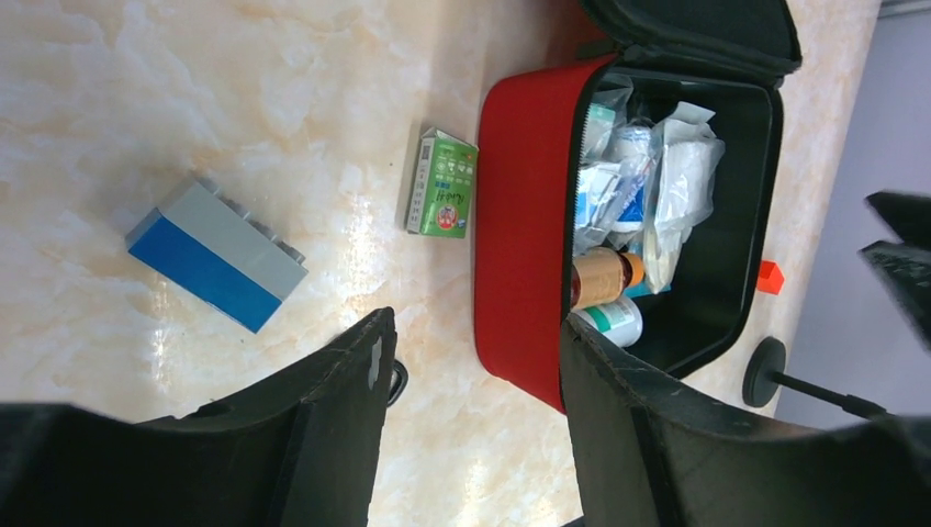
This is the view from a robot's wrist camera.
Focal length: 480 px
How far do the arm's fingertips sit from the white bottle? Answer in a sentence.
The Euclidean distance from the gripper fingertips to the white bottle is 9.8 in.

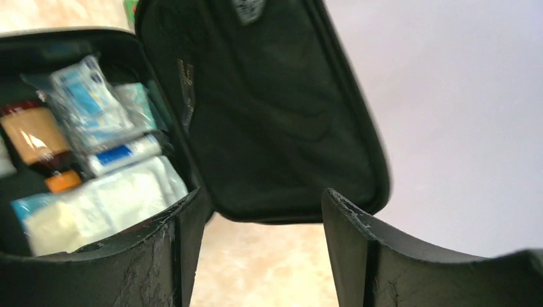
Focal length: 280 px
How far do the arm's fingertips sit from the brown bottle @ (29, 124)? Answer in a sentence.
The Euclidean distance from the gripper fingertips to the brown bottle is 11.2 in.

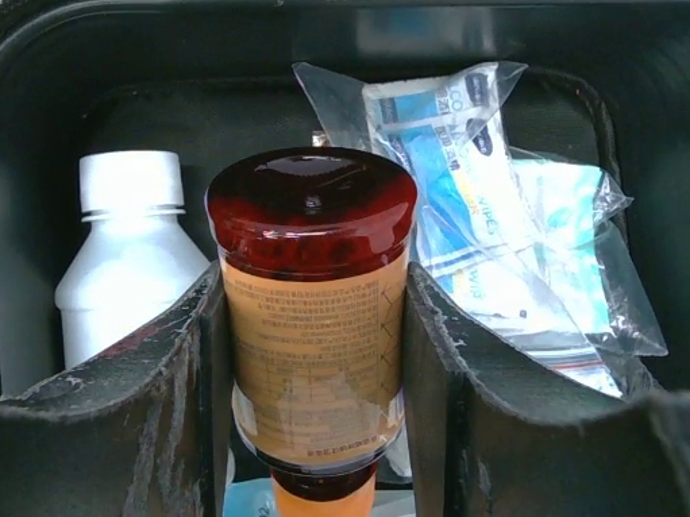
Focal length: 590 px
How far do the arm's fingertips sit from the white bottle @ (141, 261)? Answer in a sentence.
The Euclidean distance from the gripper fingertips to the white bottle @ (141, 261) is 2.0 in.

